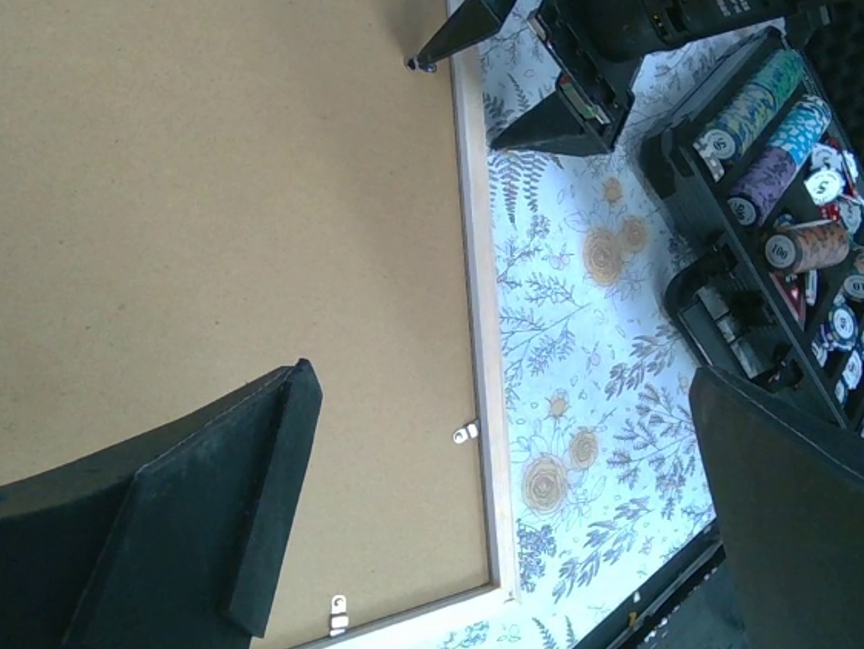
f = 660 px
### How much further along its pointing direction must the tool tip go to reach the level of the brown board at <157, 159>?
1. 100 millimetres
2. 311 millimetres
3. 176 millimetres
3

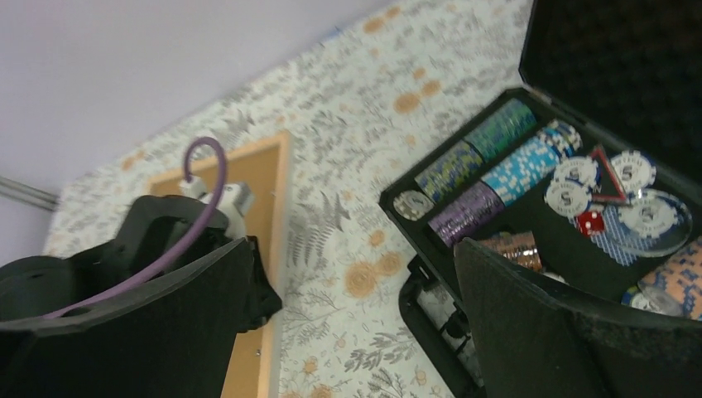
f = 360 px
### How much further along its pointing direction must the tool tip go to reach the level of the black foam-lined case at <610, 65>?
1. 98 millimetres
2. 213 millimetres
2

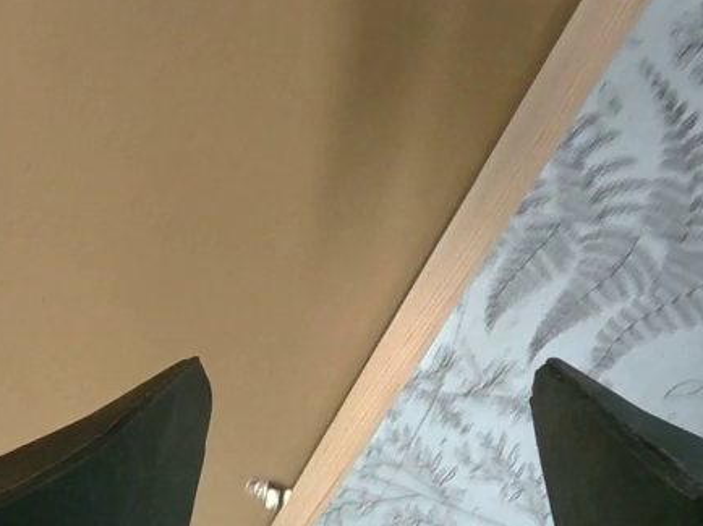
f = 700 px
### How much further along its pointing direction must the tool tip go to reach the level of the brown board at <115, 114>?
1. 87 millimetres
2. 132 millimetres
2

